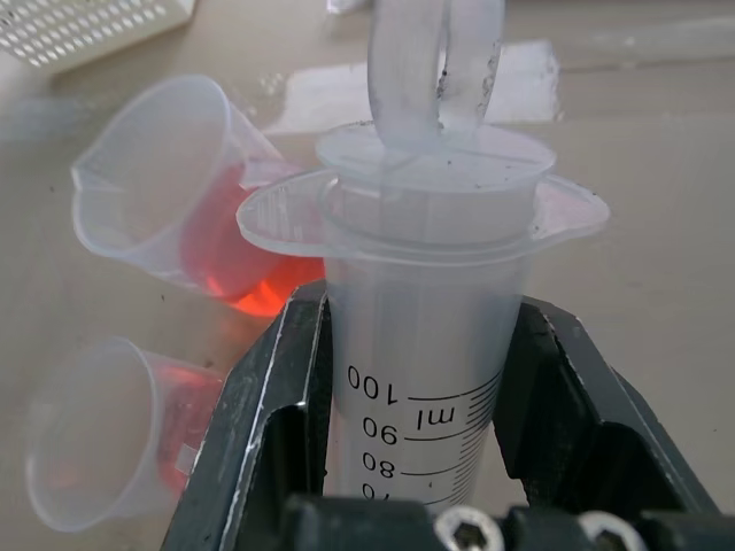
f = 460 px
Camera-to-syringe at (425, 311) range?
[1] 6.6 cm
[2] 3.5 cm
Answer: 1
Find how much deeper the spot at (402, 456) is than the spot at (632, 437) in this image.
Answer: 2.2 cm
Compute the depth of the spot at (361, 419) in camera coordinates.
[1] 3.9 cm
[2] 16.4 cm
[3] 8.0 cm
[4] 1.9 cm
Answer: 3
